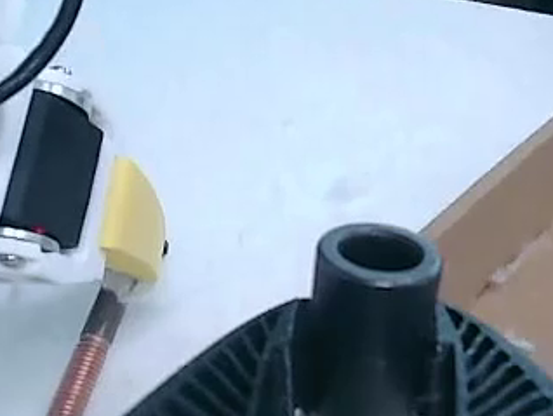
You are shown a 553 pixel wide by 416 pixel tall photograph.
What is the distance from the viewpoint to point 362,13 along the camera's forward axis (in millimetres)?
475

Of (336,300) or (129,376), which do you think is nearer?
(336,300)

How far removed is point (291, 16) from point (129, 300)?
25.4 cm

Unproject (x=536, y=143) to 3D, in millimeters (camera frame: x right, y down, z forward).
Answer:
(89, -22, 259)

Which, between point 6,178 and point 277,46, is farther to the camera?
point 277,46

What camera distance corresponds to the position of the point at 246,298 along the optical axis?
27.6 centimetres

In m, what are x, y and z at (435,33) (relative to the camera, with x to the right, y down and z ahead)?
(0.090, -0.100, 0.440)

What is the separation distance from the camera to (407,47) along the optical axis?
1.406 feet

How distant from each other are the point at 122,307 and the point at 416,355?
0.164m

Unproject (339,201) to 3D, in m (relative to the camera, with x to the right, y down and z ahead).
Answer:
(0.026, -0.003, 0.318)

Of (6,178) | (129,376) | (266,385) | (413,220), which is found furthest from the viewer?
(413,220)

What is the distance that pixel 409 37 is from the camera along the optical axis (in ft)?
1.441

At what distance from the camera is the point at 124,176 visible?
225 mm

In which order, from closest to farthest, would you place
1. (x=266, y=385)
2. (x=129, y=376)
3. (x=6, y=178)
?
(x=266, y=385)
(x=6, y=178)
(x=129, y=376)

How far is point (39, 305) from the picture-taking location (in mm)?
288

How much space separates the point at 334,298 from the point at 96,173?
0.384 ft

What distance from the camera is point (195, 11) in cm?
50.3

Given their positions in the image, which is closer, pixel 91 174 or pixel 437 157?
pixel 91 174

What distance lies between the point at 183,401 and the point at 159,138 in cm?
28.2

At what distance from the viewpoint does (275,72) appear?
1.380 feet

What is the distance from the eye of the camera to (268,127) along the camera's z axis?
37.3 cm

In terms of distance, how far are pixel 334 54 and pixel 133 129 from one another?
0.119 metres

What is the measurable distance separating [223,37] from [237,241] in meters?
0.197
